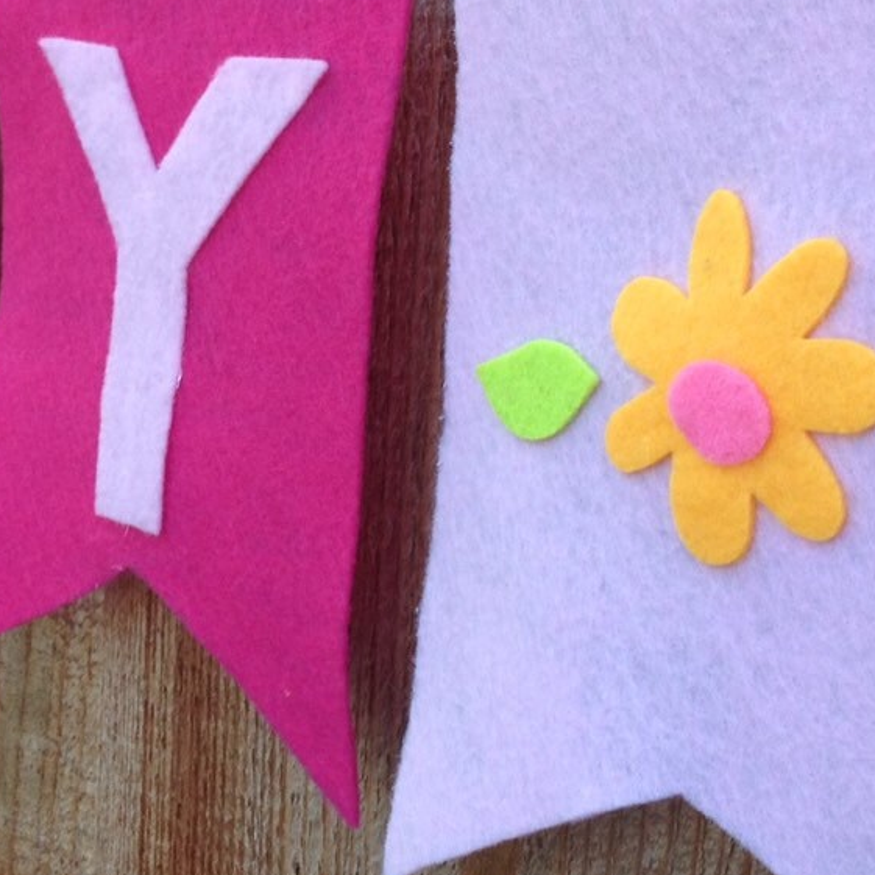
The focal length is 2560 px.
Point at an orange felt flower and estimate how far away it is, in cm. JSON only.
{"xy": [744, 387], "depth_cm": 43.0}
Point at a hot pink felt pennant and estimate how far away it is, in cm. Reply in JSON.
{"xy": [250, 303], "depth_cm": 50.8}
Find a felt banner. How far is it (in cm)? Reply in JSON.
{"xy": [797, 437], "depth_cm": 42.8}
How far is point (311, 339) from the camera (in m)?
0.499
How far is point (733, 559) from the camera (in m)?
0.439
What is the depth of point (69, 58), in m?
0.534
